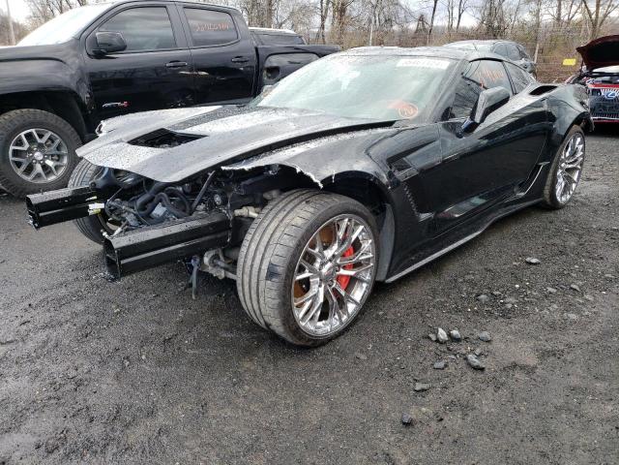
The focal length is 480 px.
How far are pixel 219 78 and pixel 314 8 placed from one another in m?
21.5

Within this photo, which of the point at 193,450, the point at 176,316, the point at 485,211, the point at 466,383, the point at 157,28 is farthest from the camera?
the point at 157,28

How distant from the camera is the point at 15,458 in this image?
1.79 m

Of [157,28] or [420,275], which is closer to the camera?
[420,275]

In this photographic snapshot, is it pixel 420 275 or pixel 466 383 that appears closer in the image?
pixel 466 383

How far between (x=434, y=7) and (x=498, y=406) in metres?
27.3

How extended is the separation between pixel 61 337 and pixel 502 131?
306 centimetres

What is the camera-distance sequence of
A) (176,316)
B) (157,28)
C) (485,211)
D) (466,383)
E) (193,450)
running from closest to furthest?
(193,450) → (466,383) → (176,316) → (485,211) → (157,28)

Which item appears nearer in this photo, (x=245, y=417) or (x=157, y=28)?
(x=245, y=417)

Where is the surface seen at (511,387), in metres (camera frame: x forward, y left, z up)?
(2.17, -0.91, -0.70)

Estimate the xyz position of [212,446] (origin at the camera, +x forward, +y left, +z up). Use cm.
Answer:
(185, 38, -82)

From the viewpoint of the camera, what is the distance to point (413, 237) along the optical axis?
280cm

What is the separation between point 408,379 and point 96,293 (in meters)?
2.01

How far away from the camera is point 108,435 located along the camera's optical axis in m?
1.90

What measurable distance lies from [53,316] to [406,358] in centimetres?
201

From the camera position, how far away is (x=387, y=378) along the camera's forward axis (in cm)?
223

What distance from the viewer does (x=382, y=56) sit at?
135 inches

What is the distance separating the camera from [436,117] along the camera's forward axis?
9.53ft

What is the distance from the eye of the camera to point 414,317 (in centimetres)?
274

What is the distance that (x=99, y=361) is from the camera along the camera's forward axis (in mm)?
2367

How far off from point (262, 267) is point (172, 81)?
12.6 ft

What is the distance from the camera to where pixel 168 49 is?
17.5 feet

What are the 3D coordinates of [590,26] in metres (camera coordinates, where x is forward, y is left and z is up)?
(20.27, -11.87, 8.68)
